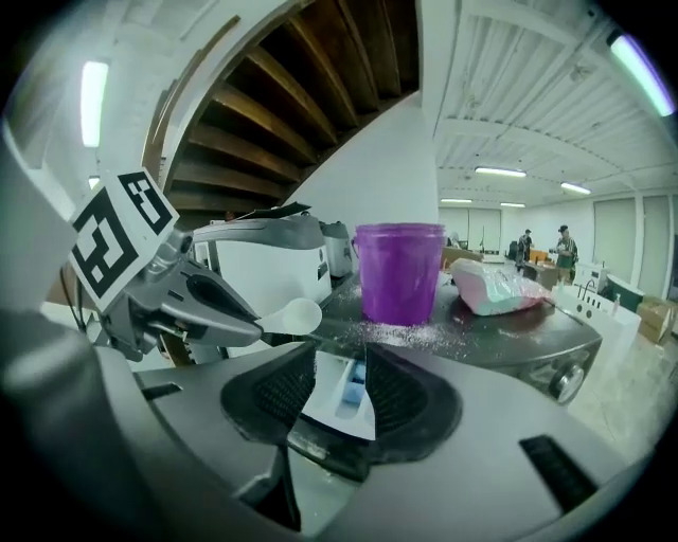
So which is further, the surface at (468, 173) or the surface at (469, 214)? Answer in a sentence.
Of the surface at (468, 173) and the surface at (469, 214), the more distant from the viewpoint is the surface at (469, 214).
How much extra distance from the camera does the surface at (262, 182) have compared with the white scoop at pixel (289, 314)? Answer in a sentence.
The depth of the surface at (262, 182) exceeds that of the white scoop at pixel (289, 314) by 48.5 inches.
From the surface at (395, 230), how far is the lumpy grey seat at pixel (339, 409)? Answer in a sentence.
I can't find the lumpy grey seat in this picture.
